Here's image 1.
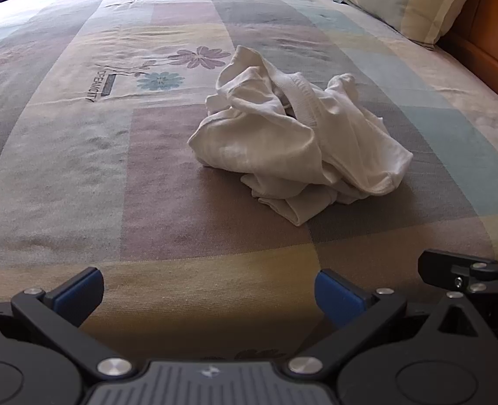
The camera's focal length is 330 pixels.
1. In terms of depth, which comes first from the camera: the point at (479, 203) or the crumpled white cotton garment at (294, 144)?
crumpled white cotton garment at (294, 144)
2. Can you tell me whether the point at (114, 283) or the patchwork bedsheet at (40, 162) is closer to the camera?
point at (114, 283)
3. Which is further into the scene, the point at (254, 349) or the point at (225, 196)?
point at (225, 196)
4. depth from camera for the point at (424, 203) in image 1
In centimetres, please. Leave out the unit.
34.2
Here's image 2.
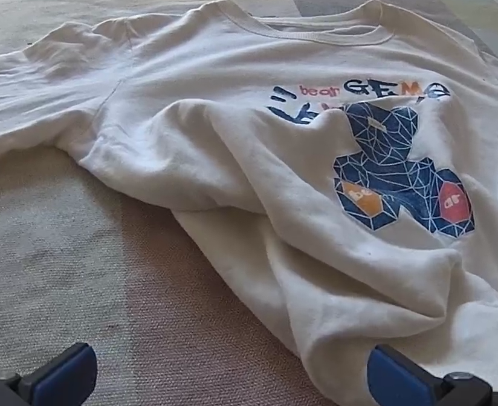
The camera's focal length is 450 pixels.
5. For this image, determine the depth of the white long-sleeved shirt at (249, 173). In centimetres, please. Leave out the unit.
19.9
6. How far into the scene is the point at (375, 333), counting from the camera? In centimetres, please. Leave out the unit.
16.2
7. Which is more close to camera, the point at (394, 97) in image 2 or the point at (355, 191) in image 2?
point at (355, 191) in image 2
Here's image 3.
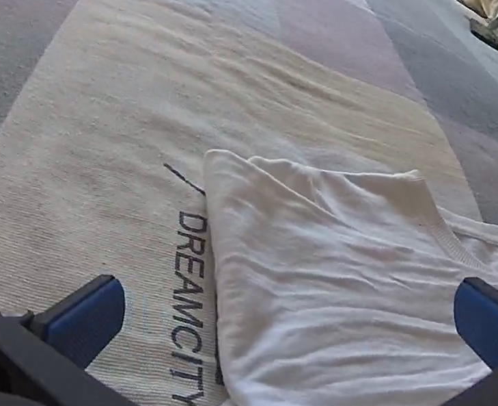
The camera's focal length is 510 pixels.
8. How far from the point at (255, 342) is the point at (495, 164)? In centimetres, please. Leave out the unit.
37.4
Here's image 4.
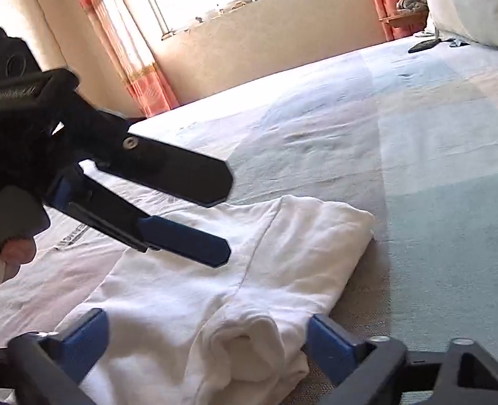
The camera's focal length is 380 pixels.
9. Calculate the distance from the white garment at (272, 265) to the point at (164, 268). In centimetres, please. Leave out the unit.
10.1
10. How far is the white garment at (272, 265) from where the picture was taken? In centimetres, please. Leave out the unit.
25.1
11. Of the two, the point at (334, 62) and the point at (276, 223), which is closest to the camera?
point at (276, 223)
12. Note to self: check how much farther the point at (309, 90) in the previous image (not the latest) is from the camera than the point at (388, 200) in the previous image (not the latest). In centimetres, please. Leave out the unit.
6.5
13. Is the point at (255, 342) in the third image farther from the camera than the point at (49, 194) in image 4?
Yes.
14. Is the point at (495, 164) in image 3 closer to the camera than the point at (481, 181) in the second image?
No.
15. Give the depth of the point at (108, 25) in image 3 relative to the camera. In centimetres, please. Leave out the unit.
32.7
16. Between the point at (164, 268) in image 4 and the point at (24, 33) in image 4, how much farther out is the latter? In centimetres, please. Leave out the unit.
192.1
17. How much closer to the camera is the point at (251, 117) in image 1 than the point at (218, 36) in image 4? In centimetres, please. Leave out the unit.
226.0
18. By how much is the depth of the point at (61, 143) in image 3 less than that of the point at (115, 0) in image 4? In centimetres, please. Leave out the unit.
220.0
